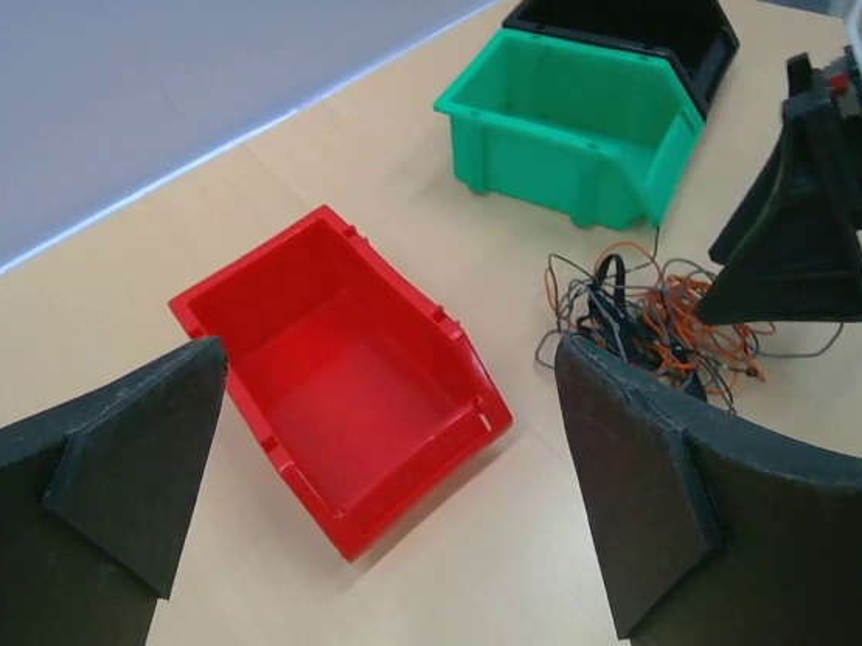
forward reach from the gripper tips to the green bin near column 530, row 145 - 27.0 cm
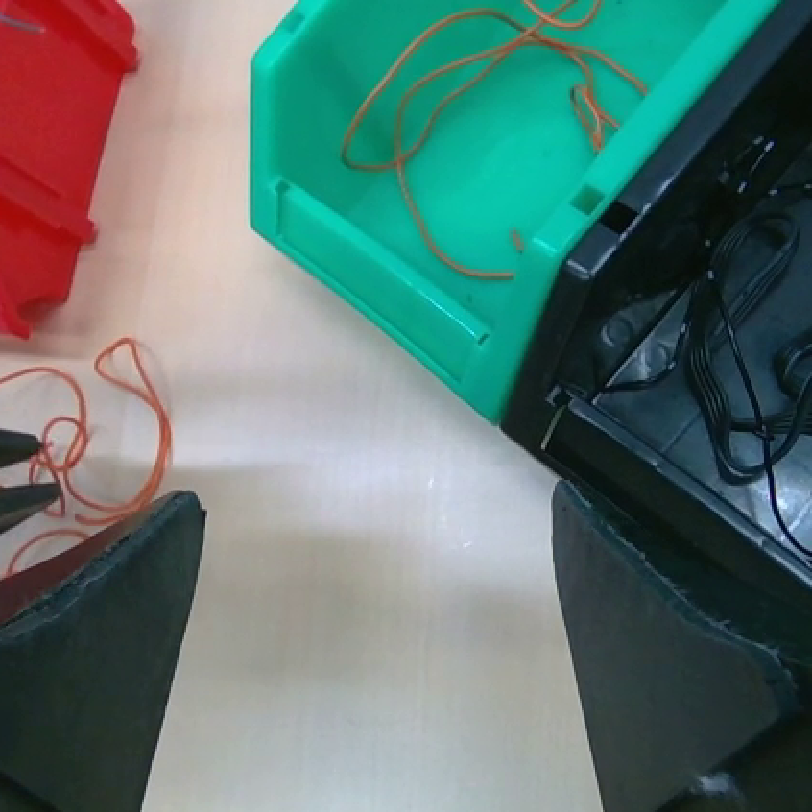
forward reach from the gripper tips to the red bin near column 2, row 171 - 17.9 cm
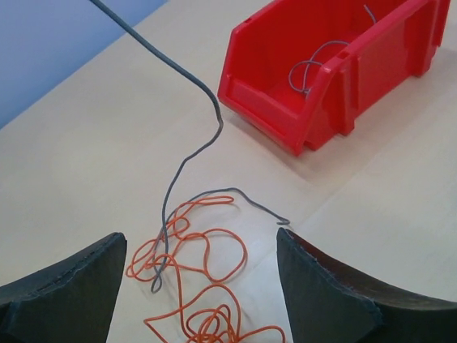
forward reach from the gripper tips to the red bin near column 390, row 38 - 15.2 cm
